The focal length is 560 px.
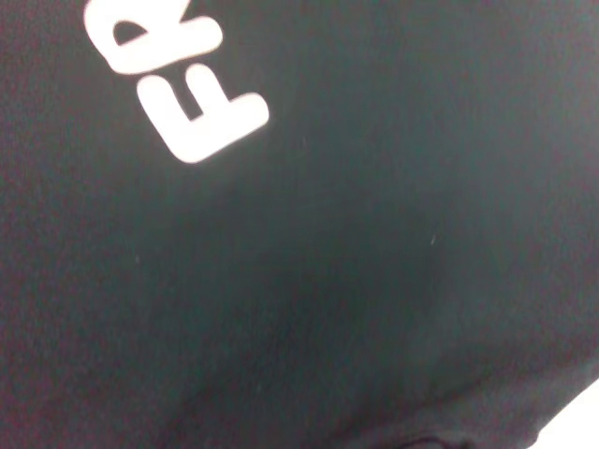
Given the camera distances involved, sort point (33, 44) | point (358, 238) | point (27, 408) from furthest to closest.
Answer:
point (358, 238) > point (33, 44) > point (27, 408)

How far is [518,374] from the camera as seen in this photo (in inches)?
10.44

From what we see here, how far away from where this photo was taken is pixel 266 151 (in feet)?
0.764

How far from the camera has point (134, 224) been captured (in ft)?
0.663

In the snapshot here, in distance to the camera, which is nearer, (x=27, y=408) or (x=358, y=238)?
(x=27, y=408)

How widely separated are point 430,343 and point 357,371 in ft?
0.129

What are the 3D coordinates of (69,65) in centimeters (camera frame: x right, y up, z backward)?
(-8.5, 5.8, -20.6)

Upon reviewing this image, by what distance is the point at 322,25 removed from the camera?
262 mm

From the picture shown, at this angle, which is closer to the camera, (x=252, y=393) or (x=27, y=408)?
(x=27, y=408)

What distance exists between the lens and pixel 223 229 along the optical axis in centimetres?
21.6

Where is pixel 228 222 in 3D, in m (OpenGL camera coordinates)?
(-0.029, 0.001, -0.218)

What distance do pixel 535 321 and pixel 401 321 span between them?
7.9 cm

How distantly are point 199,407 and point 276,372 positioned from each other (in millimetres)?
31

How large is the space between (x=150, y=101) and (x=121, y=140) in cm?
2.0

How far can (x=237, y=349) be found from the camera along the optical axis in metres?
0.208

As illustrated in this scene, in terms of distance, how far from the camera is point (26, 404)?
0.175m

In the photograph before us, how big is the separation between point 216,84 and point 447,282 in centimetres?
13.4

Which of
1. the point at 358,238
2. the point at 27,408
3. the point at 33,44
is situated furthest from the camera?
the point at 358,238

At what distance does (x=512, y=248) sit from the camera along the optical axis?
282mm

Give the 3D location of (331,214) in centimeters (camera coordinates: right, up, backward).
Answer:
(1.1, 0.5, -24.0)

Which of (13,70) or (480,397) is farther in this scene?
(480,397)

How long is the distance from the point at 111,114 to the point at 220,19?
6.5 centimetres

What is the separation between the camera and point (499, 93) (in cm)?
30.4
